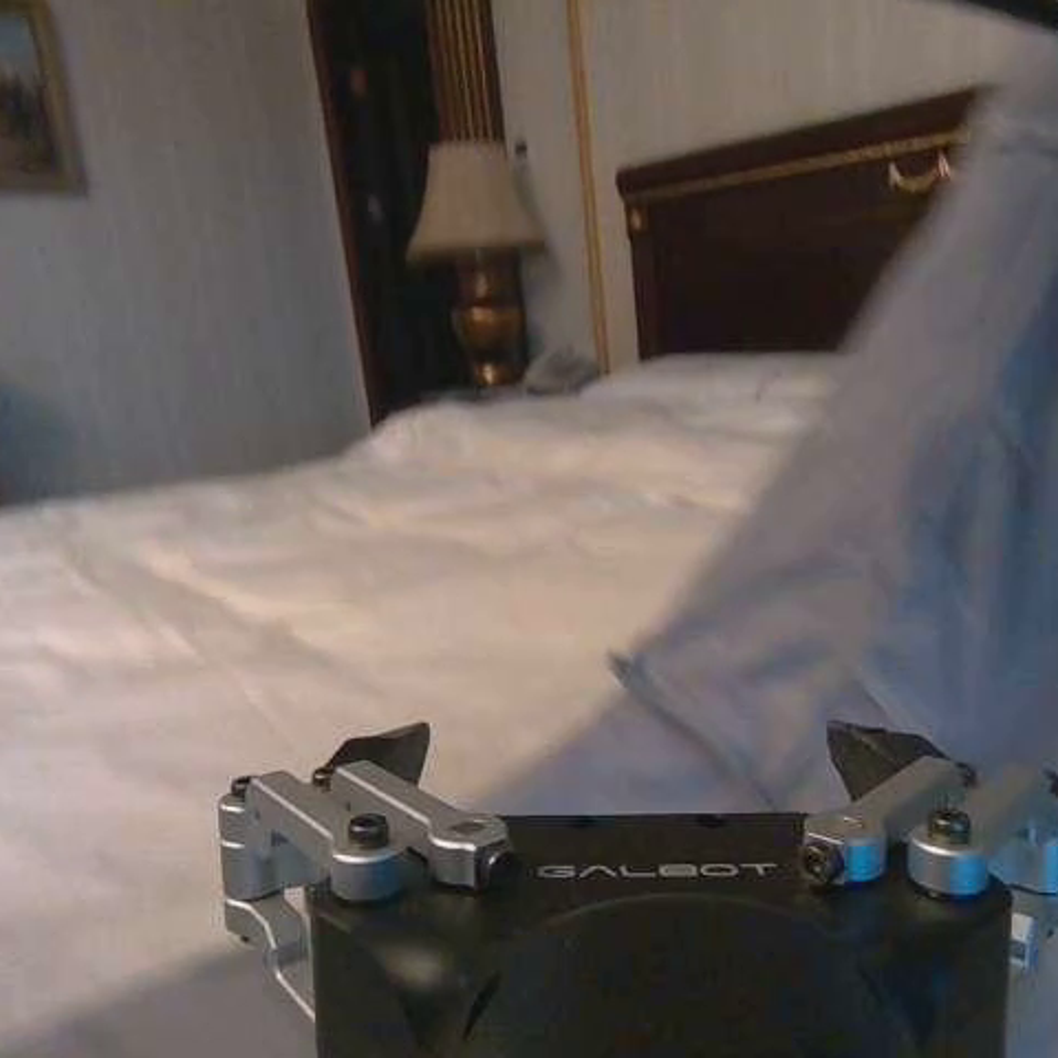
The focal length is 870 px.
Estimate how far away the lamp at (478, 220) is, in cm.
255.4
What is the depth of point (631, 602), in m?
0.79
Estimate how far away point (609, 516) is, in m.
1.05
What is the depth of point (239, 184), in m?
3.44
